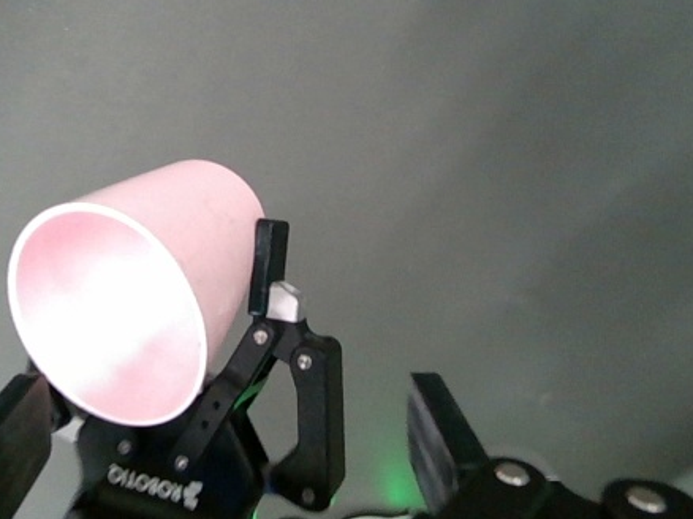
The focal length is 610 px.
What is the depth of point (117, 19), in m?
0.585
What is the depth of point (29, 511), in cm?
89.1
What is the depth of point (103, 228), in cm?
23.8
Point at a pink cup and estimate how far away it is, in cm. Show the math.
Pixel: (128, 276)
Opposite edges: (68, 397), (183, 161)
Apparent size = √((183 - 68)² + (397 - 161)²) = 263 px
Real size ≈ 9.7 cm
Distance from the camera = focal length × real size / apparent size = 610 × 9.7 / 263 = 22.5 cm
